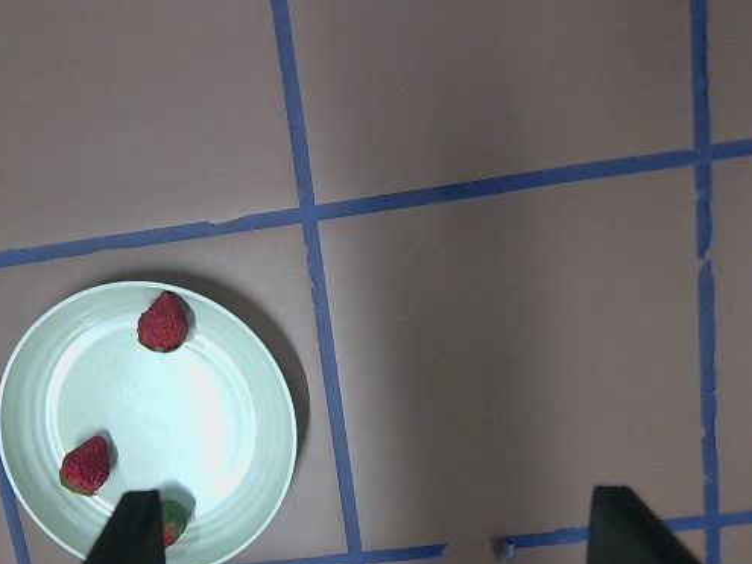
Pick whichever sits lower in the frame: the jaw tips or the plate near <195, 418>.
the jaw tips
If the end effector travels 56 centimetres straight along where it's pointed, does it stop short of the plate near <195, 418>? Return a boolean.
false
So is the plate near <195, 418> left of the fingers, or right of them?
left
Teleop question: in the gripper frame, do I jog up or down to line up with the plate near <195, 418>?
down
